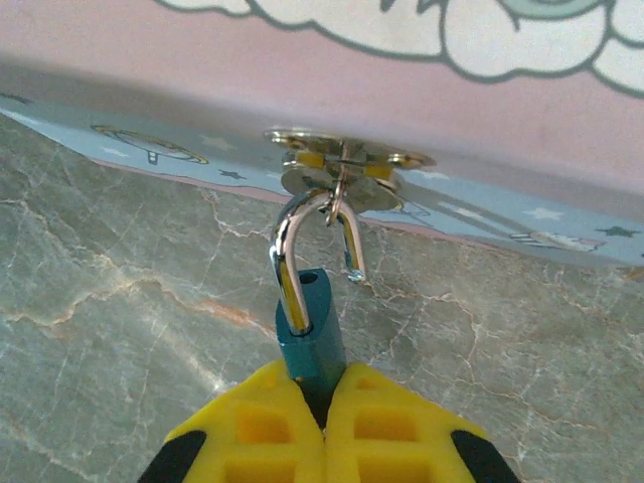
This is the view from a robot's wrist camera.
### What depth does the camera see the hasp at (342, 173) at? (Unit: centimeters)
6.4

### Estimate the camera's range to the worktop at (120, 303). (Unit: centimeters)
14.4

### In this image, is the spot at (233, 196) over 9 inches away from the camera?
No

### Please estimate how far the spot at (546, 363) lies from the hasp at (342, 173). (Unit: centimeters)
11.9

